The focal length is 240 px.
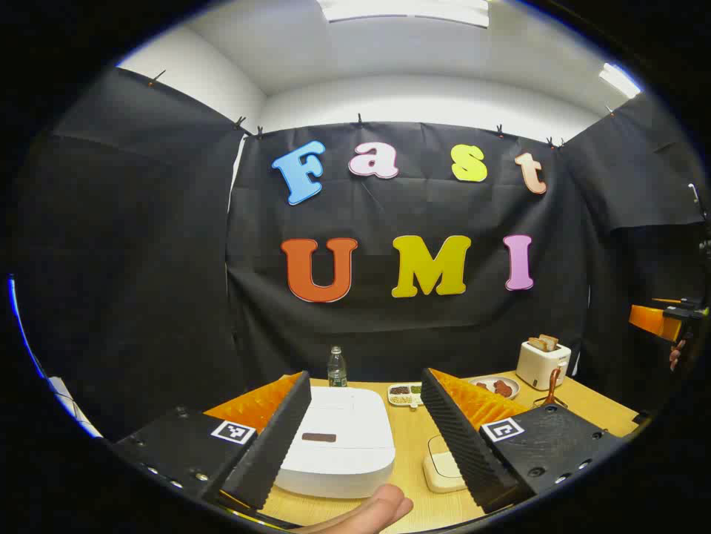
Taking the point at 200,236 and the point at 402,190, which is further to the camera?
the point at 402,190

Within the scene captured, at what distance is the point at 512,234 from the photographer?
2.850 ft

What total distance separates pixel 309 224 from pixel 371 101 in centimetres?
85.9

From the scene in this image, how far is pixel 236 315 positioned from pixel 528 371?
116.4 cm

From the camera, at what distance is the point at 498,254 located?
0.881 meters

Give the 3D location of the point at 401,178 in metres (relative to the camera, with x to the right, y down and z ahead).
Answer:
(0.186, -0.426, 0.922)

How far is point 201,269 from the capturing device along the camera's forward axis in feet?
2.544

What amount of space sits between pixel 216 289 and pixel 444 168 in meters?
1.127

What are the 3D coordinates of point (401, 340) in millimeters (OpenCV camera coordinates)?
(181, 340, 904)

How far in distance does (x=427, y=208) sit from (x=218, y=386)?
4.008ft

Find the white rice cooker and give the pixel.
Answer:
(338, 445)

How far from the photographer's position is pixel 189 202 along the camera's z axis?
70.4cm

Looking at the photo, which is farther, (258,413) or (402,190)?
(402,190)

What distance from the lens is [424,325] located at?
89.9cm

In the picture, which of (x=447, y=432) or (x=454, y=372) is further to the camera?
(x=454, y=372)

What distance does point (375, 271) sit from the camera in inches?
36.18

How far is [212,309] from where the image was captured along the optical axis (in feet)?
2.660

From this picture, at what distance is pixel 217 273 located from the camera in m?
0.854
